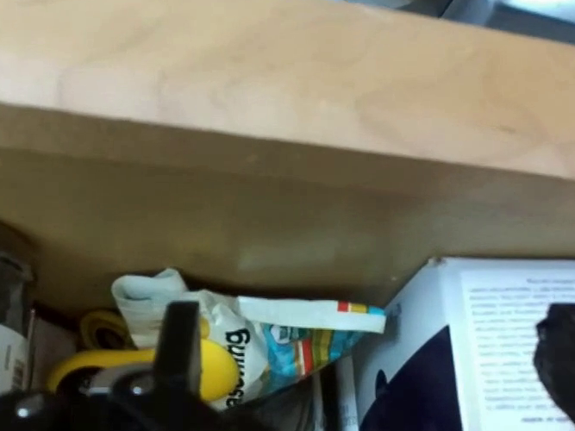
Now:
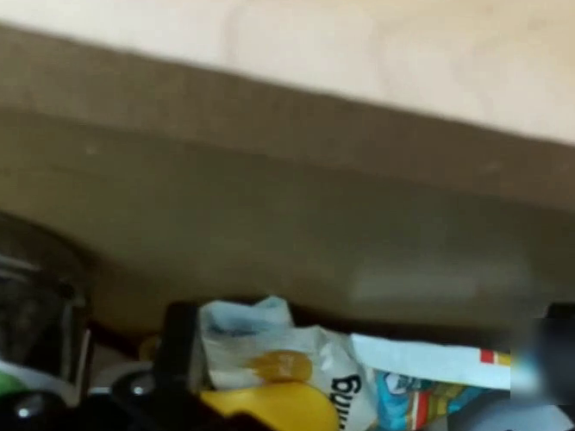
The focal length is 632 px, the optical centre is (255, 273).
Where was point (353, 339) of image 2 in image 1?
[239, 300]
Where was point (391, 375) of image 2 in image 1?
[274, 327]
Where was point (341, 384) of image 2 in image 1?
[233, 336]
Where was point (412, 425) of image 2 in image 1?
[301, 370]
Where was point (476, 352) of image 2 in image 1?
[334, 304]
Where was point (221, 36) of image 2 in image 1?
[56, 90]
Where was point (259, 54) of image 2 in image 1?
[79, 99]
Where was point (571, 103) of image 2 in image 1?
[292, 115]
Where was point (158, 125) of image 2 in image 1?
[30, 144]
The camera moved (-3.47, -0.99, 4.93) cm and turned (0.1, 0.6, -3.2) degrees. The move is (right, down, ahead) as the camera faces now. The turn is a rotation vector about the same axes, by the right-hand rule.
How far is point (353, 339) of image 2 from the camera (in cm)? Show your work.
Same point in image 1: (239, 300)
Lens distortion: small
With the camera's turn undone = (239, 300) rotated by (-0.1, -0.6, 3.2) degrees = (231, 300)
Disparity in x = 231 - 353 = -122 px
Pixels from centre = 231 - 255 = -24 px
Depth = (focal length · move right - pixels from centre · move ahead) / disparity = (632 · (-3.47) - (-24) · 4.93) / (-122) = (-2193.04 - (-118.32)) / (-122) = -2074.72 / (-122) = 17.0 cm
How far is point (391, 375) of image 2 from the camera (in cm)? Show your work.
Same point in image 1: (274, 327)
Lens distortion: small
With the camera's turn undone = (274, 327) rotated by (-0.1, -0.6, 3.2) degrees = (264, 329)
Disparity in x = 264 - 391 = -127 px
Pixels from centre = 264 - 255 = 9 px
Depth = (focal length · move right - pixels from centre · move ahead) / disparity = (632 · (-3.47) - 9 · 4.93) / (-127) = (-2193.04 - 44.37) / (-127) = -2237.41 / (-127) = 17.6 cm
